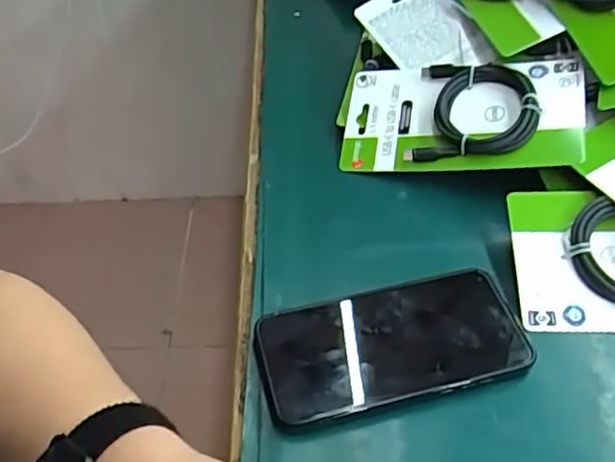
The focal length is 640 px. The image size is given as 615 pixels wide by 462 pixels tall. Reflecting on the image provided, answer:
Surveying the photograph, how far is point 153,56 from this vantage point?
1.315m

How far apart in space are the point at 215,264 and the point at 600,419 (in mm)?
1295

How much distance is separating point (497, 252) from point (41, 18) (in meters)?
1.193

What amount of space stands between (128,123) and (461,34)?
3.382 ft

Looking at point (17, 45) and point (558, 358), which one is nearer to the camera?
point (558, 358)

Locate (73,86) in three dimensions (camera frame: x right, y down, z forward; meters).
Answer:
(-0.510, -0.315, 1.391)

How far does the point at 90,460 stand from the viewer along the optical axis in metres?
0.245

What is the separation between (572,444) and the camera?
0.353 meters

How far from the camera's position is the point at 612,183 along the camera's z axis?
1.412ft

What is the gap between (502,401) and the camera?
0.370m

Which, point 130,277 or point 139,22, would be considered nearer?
point 139,22

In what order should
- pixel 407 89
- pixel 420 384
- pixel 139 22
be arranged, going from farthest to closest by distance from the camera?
1. pixel 139 22
2. pixel 407 89
3. pixel 420 384

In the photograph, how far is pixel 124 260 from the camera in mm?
1589

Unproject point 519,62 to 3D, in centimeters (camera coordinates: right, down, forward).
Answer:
(16.7, -13.3, 50.3)

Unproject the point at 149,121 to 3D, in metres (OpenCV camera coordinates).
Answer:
(-0.355, -0.245, 1.431)

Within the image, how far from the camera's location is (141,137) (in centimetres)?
145.8

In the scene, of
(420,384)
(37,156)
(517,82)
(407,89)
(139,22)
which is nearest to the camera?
(420,384)

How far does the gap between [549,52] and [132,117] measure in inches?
43.20

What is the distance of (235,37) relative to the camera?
1.256 m

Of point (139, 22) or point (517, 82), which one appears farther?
point (139, 22)

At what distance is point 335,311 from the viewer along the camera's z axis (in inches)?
15.58

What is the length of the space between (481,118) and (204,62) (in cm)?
93.5

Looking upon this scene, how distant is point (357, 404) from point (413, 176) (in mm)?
203
